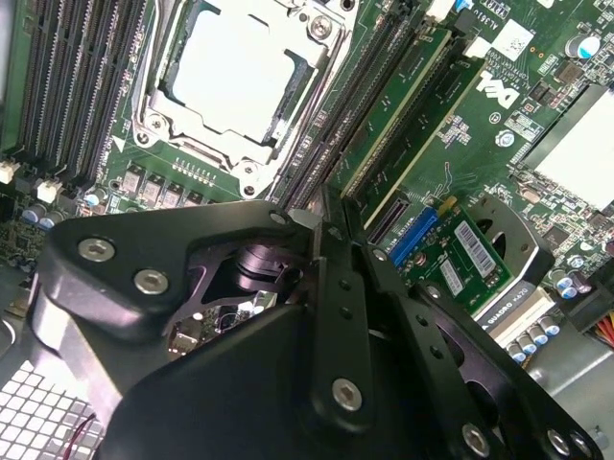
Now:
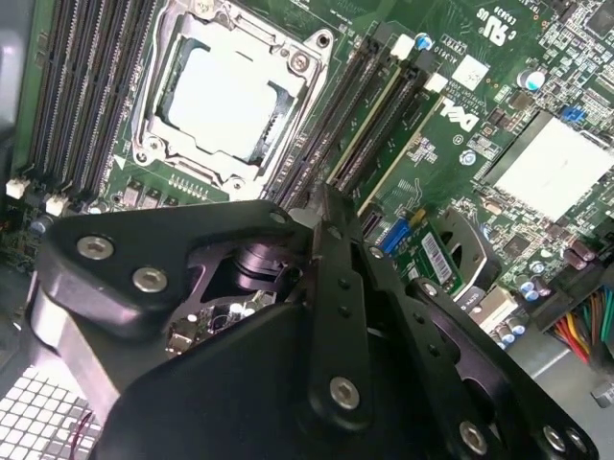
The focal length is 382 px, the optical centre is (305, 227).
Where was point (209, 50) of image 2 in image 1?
[219, 13]
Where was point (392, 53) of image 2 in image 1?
[428, 14]
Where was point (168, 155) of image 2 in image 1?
[172, 136]
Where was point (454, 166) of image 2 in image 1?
[489, 148]
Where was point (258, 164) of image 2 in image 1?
[272, 145]
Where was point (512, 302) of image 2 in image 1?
[548, 299]
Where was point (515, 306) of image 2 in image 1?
[552, 304]
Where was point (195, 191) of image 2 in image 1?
[201, 176]
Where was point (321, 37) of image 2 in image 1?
[345, 0]
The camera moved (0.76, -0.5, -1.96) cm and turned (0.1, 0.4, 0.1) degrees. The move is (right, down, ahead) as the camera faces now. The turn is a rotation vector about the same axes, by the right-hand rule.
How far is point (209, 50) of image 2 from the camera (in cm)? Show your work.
In image 1: (219, 13)
Lens distortion: small
Corrected for the turn = (219, 13) rotated by (-0.1, -0.4, -0.1) degrees = (216, 14)
Shift in y = 14 - 50 = -36 px
Pixels from centre = 14 - 227 = -213 px
Depth = (focal length * move down - pixels from centre * move ahead) / shift = (382 * (-0.5) - (-213) * (-1.96)) / (-36) = (-191 - 417.48) / (-36) = -608.48 / (-36) = 16.9 cm
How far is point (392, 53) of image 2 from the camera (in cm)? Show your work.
In image 1: (428, 14)
Lens distortion: small
Corrected for the turn = (428, 14) rotated by (-0.1, -0.4, -0.1) degrees = (425, 15)
Shift in y = 15 - 53 = -38 px
Pixels from centre = 15 - 227 = -212 px
Depth = (focal length * move down - pixels from centre * move ahead) / shift = (382 * (-0.5) - (-212) * (-1.96)) / (-38) = (-191 - 415.52) / (-38) = -606.52 / (-38) = 16.0 cm
